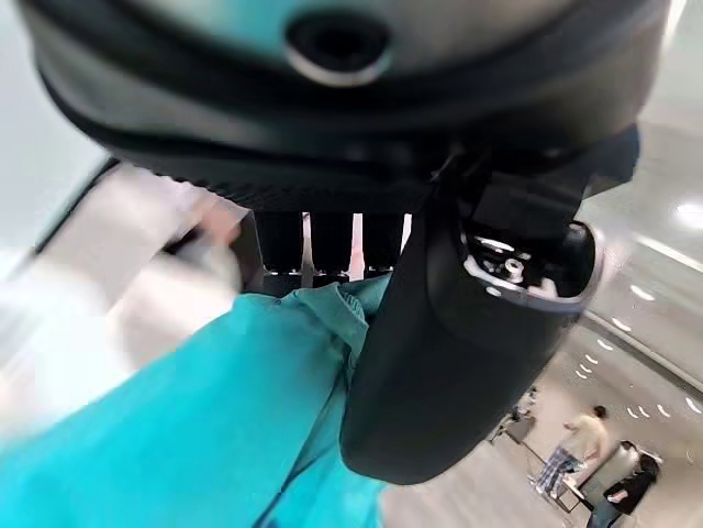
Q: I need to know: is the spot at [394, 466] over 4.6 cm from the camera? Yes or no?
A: yes
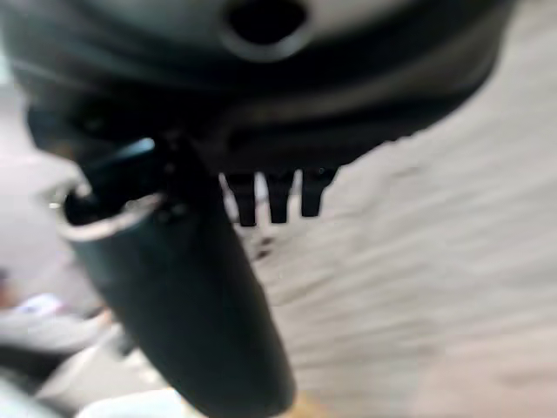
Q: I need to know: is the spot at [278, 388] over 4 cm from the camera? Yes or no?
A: yes
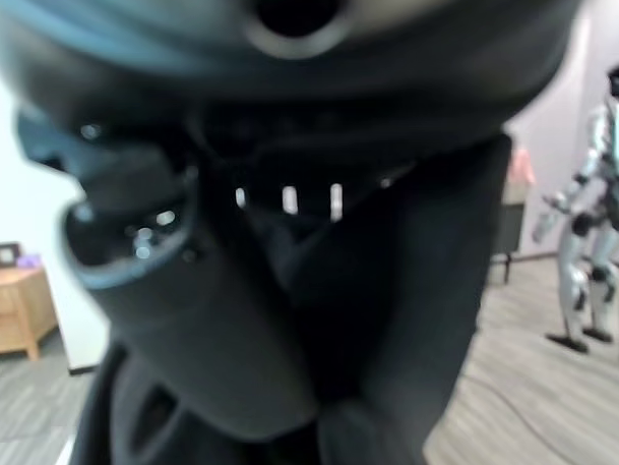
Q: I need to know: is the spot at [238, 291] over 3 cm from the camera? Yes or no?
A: yes
